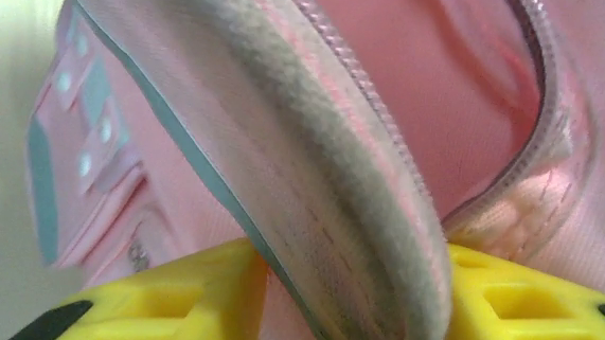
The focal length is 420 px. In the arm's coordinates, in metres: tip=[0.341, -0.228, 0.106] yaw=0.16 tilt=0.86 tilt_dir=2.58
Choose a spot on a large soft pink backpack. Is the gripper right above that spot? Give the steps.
Large soft pink backpack: at (347, 112)
Where the gripper would land: (393, 244)
Offset right in the picture ≈ 0.026 m, after correcting for the viewing angle (in raw pixels, the point is left of the landing spot)
Offset up in the picture ≈ 0.031 m
Picture right, in the arm's axes = (cos(yaw), sin(yaw)) = (cos(0.16), sin(0.16)) = (0.987, 0.159)
Picture up, in the arm's axes = (-sin(yaw), cos(yaw)) = (-0.159, 0.987)
Move = offset right × picture right + offset up × picture up = 0.026 × (0.987, 0.159) + 0.031 × (-0.159, 0.987) = (0.021, 0.035) m
New position = tip + move = (0.341, -0.228) + (0.021, 0.035) = (0.362, -0.193) m
Distance to move = √(0.021² + 0.035²) = 0.041 m
Lined up (within 0.02 m)? 0.041 ≥ 0.02, so no
